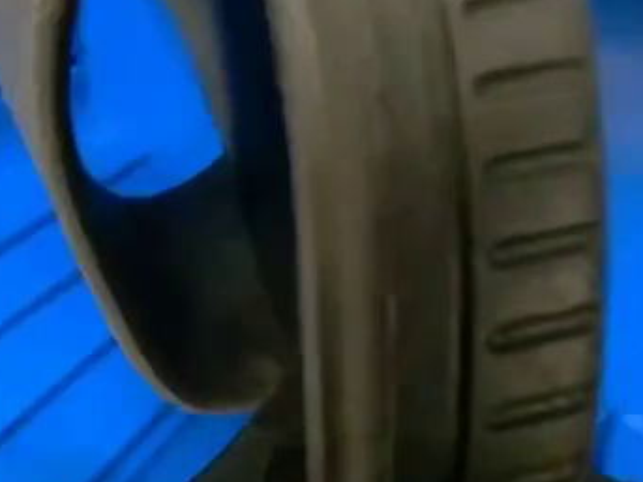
How far off is point <6, 299> from whoever took this picture?
=> 22 centimetres
Quick one: depth of point <6, 383>?
=> 19 centimetres
Find the black sandal. Give the pixel, then the depth in centimetres. Answer 'n/a' if you can't see it.
=> <454, 256>, 5 centimetres
